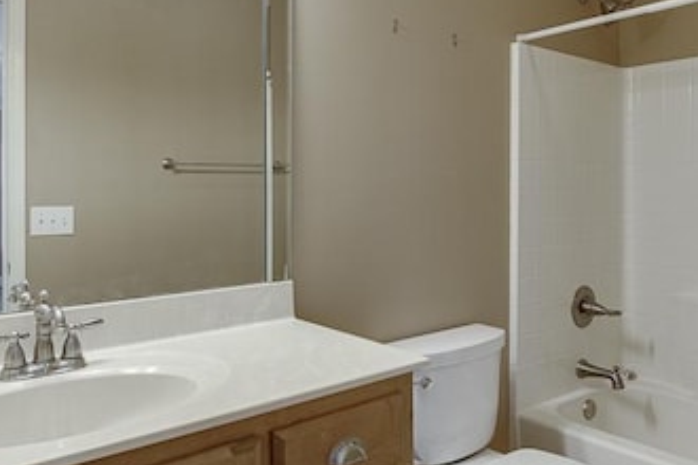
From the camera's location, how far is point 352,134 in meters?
1.87

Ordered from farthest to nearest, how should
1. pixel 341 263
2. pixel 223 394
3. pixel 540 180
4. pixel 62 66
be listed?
1. pixel 540 180
2. pixel 341 263
3. pixel 62 66
4. pixel 223 394

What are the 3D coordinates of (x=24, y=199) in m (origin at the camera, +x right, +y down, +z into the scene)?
(-0.70, -0.08, 1.39)

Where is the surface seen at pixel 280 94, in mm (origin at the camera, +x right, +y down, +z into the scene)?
(-186, -384, 1708)

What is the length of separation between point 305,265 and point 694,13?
6.60 feet

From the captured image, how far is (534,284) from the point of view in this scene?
2375 millimetres

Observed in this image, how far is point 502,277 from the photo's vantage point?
2.32 metres

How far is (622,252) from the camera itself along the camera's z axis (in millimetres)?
2766

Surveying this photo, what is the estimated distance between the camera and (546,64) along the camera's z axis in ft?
7.84

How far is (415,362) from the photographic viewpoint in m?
1.33

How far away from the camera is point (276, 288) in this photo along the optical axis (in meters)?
1.71

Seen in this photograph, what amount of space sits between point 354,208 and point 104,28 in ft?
2.72

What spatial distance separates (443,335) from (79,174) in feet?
3.89

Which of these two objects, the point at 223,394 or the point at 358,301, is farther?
the point at 358,301

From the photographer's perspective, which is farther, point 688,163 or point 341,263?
point 688,163

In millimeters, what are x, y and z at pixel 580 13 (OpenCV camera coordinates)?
(991, -936, 2579)

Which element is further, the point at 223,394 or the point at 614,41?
the point at 614,41

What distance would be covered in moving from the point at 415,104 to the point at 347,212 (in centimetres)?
44

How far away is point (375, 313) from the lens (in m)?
1.95

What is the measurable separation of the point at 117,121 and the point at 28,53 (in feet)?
0.75

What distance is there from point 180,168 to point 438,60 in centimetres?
96

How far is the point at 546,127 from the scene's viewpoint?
241 cm

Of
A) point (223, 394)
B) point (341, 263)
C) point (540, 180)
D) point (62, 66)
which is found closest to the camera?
point (223, 394)
